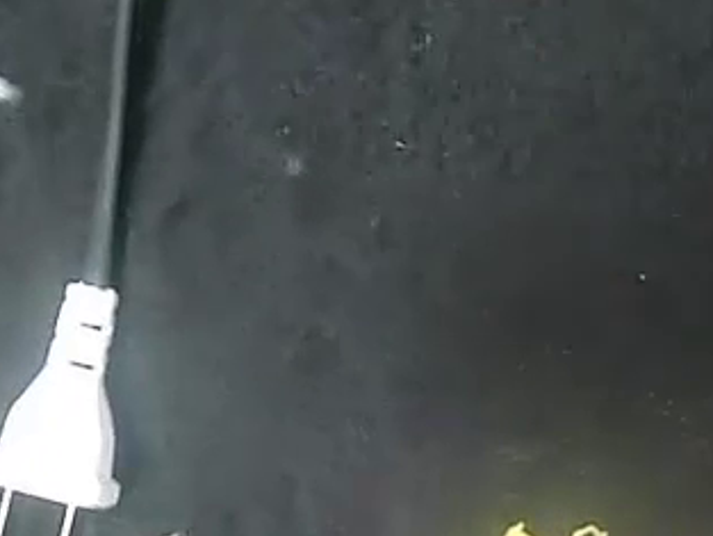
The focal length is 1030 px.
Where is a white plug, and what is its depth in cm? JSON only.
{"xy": [55, 441], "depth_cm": 18.3}
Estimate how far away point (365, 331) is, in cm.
18.1
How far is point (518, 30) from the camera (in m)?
0.17
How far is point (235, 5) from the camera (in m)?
0.18
